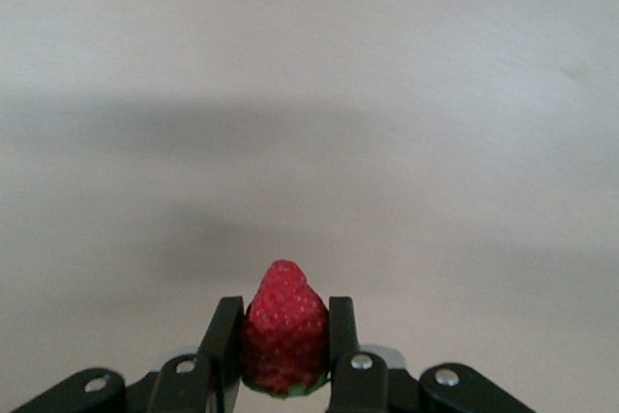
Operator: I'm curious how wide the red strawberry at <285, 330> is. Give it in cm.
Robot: About 2.4 cm
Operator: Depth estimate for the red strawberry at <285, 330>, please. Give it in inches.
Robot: About 5.4 in
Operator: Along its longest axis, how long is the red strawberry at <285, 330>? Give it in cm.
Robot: About 3.9 cm
